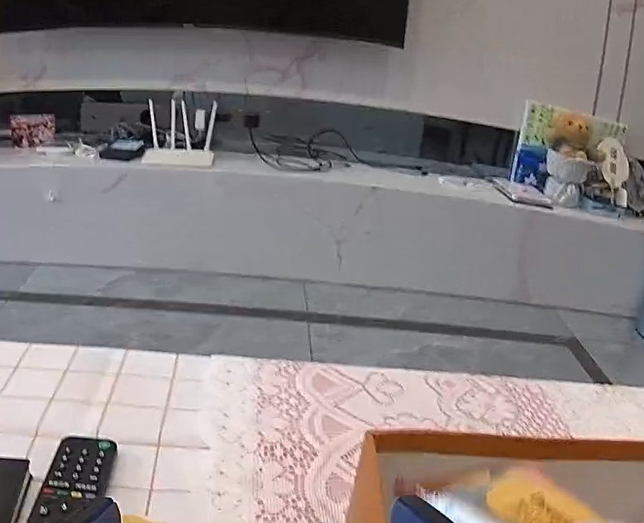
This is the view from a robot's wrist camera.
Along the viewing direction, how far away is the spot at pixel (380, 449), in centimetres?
29.1
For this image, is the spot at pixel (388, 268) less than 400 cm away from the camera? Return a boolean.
True
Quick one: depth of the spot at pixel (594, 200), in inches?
69.5
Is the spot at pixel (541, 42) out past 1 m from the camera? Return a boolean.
True
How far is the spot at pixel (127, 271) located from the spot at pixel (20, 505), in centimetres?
131.6
